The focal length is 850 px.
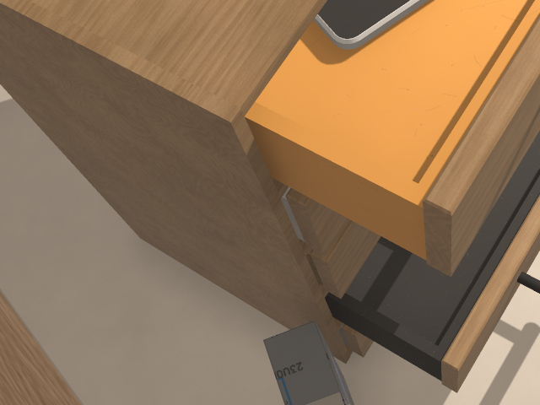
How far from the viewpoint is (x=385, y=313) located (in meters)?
0.624

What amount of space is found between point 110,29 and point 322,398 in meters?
0.274

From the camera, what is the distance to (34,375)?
1453mm

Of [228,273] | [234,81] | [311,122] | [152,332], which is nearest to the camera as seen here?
[234,81]

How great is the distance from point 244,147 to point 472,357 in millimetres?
286

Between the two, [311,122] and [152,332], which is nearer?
[311,122]

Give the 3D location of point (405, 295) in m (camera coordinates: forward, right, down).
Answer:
(0.626, 0.100, 0.069)

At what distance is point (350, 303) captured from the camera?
1.879ft

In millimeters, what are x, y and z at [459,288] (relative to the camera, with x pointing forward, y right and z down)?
(621, 138, 62)

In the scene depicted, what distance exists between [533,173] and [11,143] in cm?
51.0

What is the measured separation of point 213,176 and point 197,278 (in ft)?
1.161

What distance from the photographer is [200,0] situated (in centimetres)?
35.7

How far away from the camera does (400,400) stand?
2.257ft

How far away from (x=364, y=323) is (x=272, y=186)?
21.8 cm

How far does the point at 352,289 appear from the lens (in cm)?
63.6

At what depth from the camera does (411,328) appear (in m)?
0.616

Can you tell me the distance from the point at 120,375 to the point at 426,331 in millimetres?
281

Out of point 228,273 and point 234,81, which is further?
point 228,273

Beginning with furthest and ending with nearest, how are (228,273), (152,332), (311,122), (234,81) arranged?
1. (152,332)
2. (228,273)
3. (311,122)
4. (234,81)

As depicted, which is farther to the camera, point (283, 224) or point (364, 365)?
point (364, 365)

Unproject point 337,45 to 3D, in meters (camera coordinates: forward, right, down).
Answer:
(0.427, 0.034, -0.078)

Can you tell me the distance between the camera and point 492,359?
687mm

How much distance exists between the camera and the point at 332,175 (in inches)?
13.99
